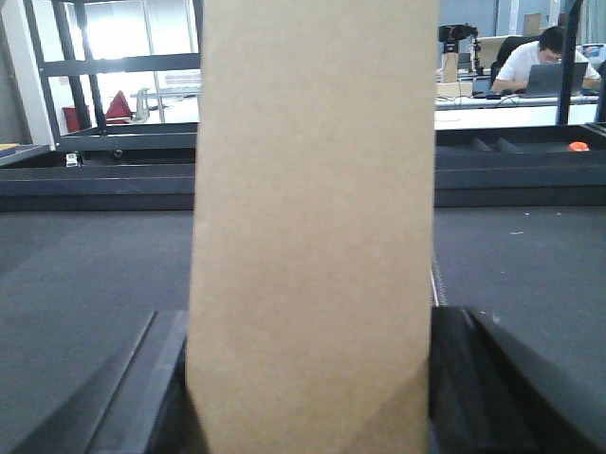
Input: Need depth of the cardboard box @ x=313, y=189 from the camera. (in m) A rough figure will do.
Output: Around 0.09 m.
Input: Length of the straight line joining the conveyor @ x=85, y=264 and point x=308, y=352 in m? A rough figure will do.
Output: Around 0.83 m.
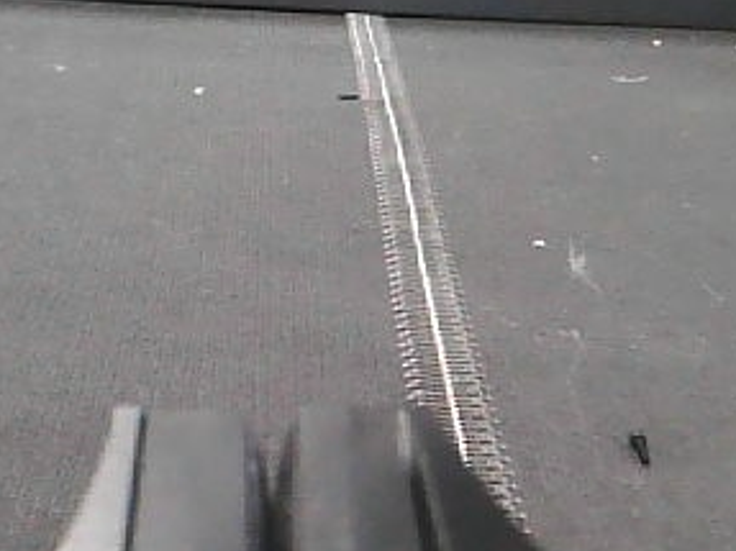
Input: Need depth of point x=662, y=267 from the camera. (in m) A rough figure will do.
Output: Around 0.58 m.
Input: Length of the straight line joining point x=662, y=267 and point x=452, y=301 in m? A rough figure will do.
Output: Around 0.11 m.
